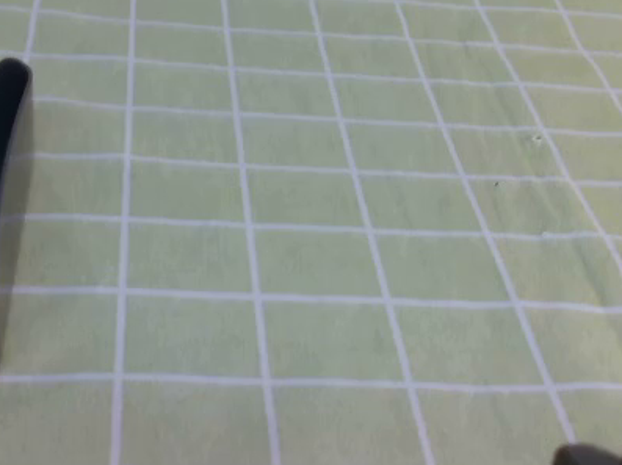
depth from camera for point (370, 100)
I'd estimate 47.2 cm.
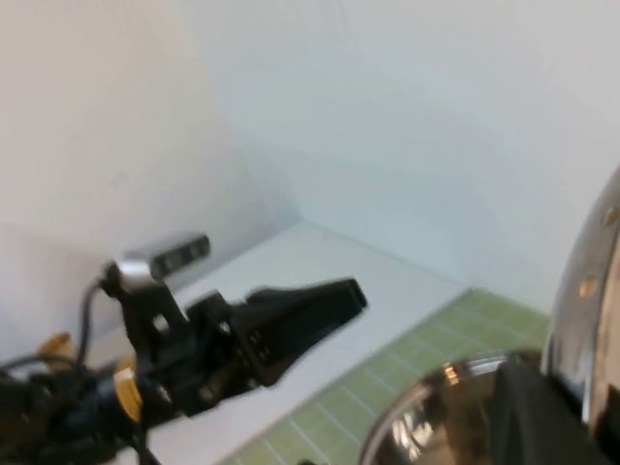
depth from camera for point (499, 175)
I'd estimate 63.0 cm.
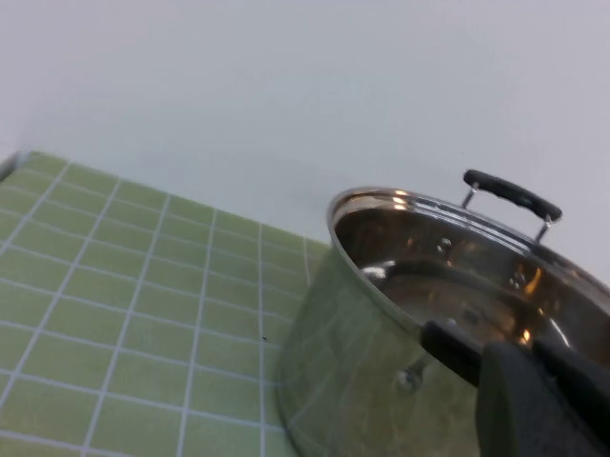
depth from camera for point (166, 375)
I'd estimate 37.5 cm.
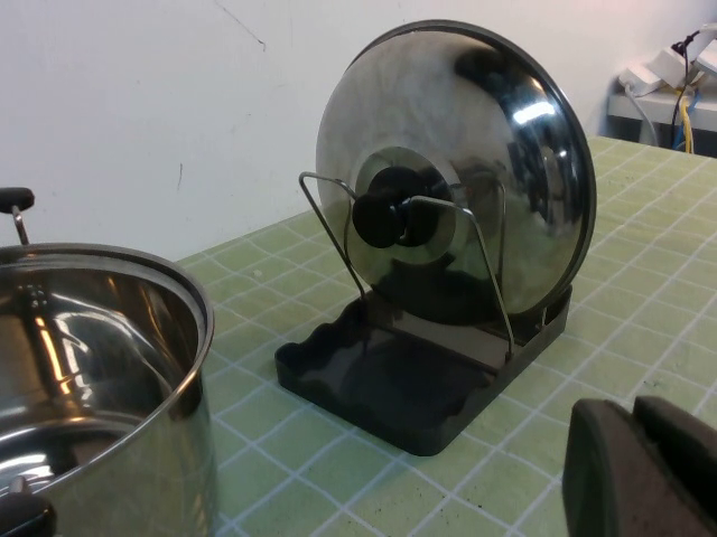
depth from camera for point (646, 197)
I'd estimate 81.7 cm.
